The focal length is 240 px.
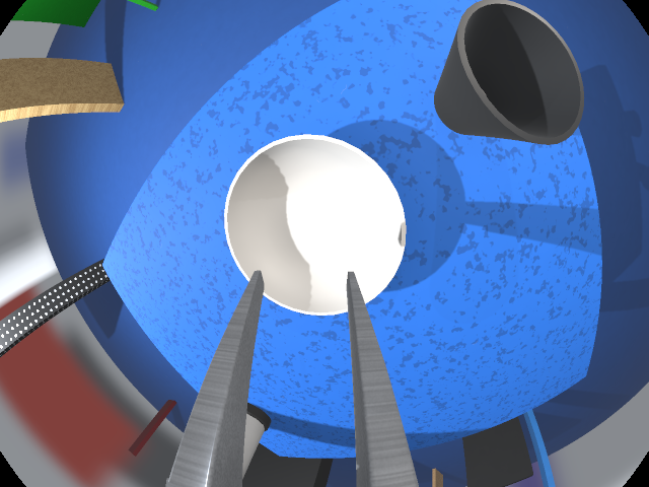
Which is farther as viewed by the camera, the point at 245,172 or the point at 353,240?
the point at 353,240

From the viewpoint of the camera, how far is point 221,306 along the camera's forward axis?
26.5 cm

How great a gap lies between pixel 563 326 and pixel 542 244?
134 millimetres

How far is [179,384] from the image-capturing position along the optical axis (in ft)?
5.938

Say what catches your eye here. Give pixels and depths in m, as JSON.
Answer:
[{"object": "bowl", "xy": [314, 223], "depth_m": 0.198}, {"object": "cup", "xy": [509, 77], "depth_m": 0.094}]

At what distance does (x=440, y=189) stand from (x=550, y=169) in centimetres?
11.4

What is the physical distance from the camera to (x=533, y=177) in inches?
5.65

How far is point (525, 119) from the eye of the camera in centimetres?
9.2

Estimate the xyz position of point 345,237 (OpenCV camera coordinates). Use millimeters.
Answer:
(17, -5, 197)

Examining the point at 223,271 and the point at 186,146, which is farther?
the point at 223,271

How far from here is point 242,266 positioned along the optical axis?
0.647 ft

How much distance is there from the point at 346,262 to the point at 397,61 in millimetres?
172

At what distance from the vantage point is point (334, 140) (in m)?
0.145

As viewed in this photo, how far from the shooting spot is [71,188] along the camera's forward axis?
1326 mm

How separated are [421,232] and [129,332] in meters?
2.747

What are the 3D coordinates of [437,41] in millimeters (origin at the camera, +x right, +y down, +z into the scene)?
(89, -160, 127)

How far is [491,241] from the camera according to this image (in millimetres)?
172
